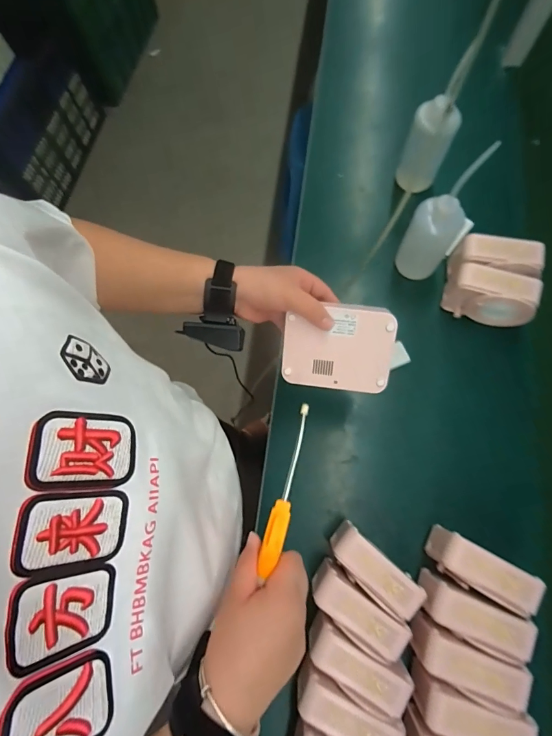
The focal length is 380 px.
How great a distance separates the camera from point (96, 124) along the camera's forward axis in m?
1.716

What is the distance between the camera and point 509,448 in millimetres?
651

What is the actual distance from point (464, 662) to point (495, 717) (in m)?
0.062

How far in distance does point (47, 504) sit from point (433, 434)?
2.103 feet

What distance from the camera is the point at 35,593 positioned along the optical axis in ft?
0.622

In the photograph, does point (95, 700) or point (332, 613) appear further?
point (332, 613)

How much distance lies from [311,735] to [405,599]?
0.195 metres

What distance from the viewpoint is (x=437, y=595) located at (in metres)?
0.493

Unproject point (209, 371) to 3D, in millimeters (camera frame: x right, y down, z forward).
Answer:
(-209, 11, 1185)

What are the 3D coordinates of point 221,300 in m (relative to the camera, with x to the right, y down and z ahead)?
(-0.062, -0.077, 0.430)

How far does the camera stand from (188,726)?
282mm

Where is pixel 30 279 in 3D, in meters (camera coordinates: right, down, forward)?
(-0.135, -0.049, 0.207)

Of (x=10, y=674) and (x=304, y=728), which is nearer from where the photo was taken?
(x=10, y=674)

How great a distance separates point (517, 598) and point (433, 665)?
0.440 feet

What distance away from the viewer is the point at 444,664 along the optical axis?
463mm

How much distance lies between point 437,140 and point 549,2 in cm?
37.4

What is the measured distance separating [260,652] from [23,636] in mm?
194

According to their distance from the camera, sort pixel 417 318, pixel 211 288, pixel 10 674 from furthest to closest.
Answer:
pixel 417 318
pixel 211 288
pixel 10 674

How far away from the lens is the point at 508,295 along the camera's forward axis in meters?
0.578

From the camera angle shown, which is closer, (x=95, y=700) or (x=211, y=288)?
(x=95, y=700)

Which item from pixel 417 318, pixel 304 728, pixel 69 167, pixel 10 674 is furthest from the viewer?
pixel 69 167

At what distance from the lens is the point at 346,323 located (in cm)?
43.5

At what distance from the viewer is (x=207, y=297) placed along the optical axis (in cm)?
42.8
